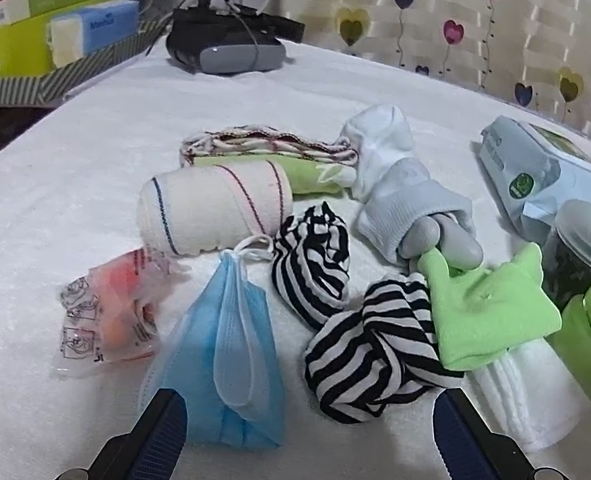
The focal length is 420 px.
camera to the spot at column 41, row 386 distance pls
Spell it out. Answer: fifteen centimetres
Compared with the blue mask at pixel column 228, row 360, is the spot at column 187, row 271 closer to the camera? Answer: no
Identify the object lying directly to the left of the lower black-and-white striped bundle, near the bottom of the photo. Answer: It is a light blue disposable face mask.
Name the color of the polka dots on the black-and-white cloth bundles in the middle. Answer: They have stripes, not polka dots.
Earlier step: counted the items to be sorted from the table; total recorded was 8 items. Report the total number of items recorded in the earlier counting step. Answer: 8 items
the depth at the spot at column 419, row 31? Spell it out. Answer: sixty-nine centimetres
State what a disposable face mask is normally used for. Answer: It is worn over the nose and mouth to help block germs and dust.
